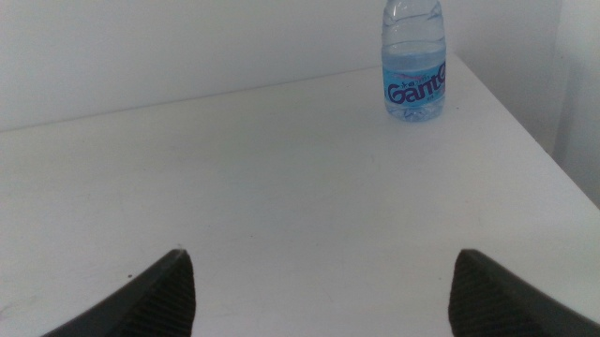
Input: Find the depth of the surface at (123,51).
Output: about 602 mm
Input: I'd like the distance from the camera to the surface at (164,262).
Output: about 105 mm
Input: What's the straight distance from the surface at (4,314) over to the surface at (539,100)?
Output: about 710 mm
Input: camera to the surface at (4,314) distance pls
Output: about 330 mm
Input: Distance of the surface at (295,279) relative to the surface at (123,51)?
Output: about 455 mm
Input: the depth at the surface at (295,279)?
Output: about 311 mm
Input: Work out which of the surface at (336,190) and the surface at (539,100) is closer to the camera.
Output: the surface at (336,190)
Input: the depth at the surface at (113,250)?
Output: about 373 mm
